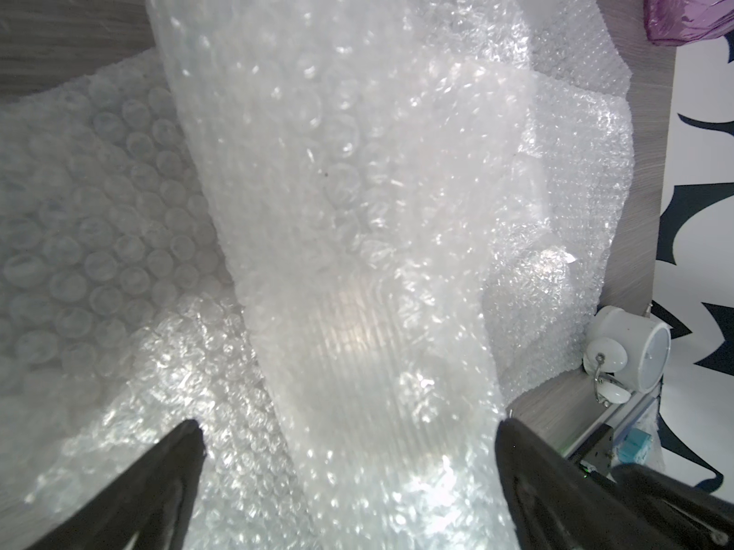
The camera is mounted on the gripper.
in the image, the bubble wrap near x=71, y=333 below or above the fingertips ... above
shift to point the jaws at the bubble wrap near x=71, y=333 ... 10.0 centimetres to the left; 1.6 centimetres up
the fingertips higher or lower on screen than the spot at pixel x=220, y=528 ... higher
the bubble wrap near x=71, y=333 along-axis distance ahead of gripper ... 2.8 centimetres
